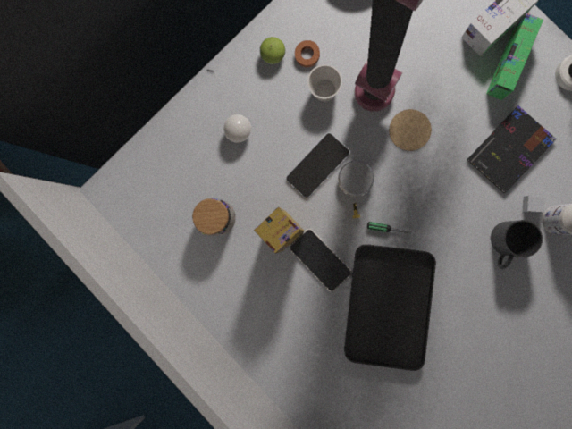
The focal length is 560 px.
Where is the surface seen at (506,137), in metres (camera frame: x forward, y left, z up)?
(1.326, -0.519, 0.182)

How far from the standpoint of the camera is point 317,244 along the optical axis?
135.8 centimetres

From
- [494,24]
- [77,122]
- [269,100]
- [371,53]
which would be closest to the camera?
[371,53]

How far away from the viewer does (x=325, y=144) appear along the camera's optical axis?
53.74 inches

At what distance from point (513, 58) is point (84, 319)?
192.2 cm

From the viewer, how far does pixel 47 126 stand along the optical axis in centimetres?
140.2

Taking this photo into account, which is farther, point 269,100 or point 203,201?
point 269,100

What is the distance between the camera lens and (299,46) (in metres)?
1.368

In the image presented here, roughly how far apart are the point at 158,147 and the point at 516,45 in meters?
0.871

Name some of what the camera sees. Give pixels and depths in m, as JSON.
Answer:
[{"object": "jar", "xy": [214, 217], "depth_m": 1.289}, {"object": "can", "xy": [356, 178], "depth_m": 1.330}, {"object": "phone", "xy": [320, 260], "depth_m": 1.356}, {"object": "tray", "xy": [390, 307], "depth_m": 1.344}]

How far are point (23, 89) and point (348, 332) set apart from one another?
0.903 metres

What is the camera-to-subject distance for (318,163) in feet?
4.477

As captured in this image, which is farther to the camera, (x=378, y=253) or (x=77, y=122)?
(x=77, y=122)

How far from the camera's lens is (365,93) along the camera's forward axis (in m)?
1.328

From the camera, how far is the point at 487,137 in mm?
1345

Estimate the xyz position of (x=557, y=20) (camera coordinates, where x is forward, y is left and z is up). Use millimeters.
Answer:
(2266, -1092, 782)

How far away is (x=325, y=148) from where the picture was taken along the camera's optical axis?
1365mm

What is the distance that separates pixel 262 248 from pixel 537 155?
2.250ft
